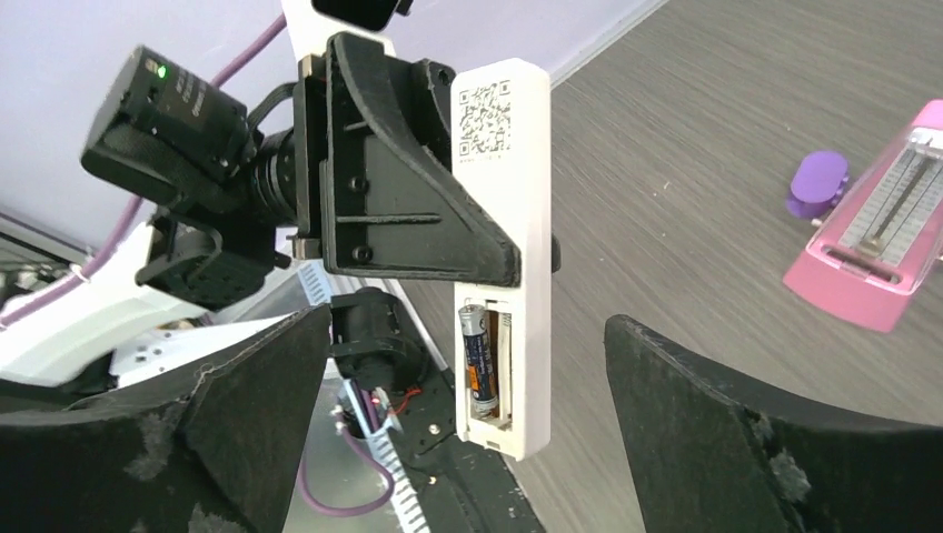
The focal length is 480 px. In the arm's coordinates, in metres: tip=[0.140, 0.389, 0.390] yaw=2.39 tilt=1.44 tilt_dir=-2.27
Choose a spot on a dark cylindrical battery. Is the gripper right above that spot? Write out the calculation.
Dark cylindrical battery: at (473, 315)
Going straight down, the gripper lands at: (505, 363)
Gap right in the image ≈ -0.009 m
Gap up in the image ≈ 0.017 m
Image right, in the arm's axes = (cos(yaw), sin(yaw)) = (cos(2.39), sin(2.39)) = (-0.731, 0.683)
Image up, in the arm's axes = (-sin(yaw), cos(yaw)) = (-0.683, -0.731)
Move = gap right * image right + gap up * image up = -0.009 * (-0.731, 0.683) + 0.017 * (-0.683, -0.731) = (-0.005, -0.019) m
New position = tip + move = (0.140, 0.389) + (-0.005, -0.019) = (0.135, 0.370) m
Length of the move = sqrt((-0.005)^2 + (-0.019)^2) = 0.01965 m
Lined up (within 0.02 m)? 0.01965 < 0.02, so yes
